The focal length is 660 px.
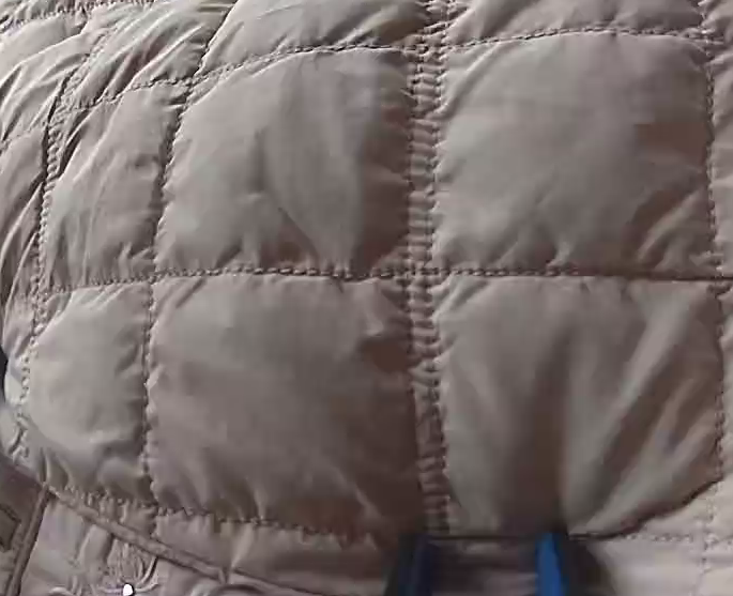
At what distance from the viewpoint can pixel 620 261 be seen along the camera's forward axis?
10.8 cm

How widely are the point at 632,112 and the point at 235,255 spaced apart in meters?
0.083

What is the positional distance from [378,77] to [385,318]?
2.02 inches

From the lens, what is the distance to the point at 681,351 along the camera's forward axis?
0.342 feet

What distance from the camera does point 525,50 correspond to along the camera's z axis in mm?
124

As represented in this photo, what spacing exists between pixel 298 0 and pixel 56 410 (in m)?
0.113

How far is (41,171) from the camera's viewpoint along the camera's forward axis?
0.166 m

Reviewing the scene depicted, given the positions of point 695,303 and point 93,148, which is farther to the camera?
point 93,148

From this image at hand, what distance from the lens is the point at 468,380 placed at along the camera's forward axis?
112 mm

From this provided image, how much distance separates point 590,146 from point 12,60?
0.766ft

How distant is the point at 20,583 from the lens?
0.498 feet

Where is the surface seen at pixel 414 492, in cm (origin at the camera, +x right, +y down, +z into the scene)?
(0.8, 3.5, 11.6)

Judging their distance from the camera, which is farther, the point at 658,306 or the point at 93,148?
the point at 93,148

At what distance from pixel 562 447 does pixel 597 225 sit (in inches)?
1.57

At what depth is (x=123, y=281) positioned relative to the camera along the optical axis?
146 millimetres

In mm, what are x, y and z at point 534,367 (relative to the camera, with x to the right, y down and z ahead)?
(29, 12, 109)

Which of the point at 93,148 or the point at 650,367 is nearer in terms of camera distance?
the point at 650,367

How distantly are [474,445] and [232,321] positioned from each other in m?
0.054

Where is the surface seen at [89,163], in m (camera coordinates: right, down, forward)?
(-0.073, -0.036, 0.158)

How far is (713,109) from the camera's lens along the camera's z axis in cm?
10.9

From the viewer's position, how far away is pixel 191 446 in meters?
0.131
